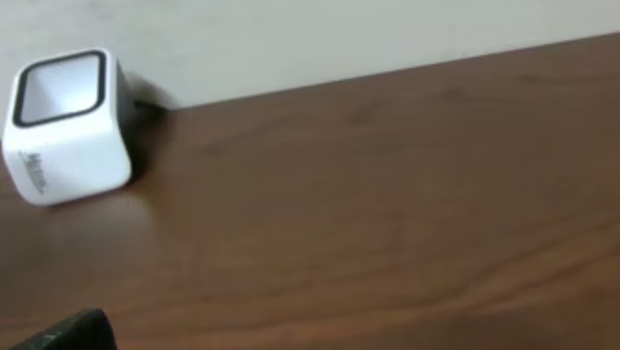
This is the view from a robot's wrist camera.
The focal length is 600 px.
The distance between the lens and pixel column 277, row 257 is 0.39 m.
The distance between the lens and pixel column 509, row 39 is 0.57 m.
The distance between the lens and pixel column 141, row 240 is 0.44 m.
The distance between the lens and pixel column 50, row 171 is 0.50 m.
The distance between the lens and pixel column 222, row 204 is 0.46 m.
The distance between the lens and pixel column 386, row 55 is 0.59 m.
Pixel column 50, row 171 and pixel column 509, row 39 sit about 0.43 m from each other.
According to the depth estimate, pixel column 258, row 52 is 0.59 m from the camera.
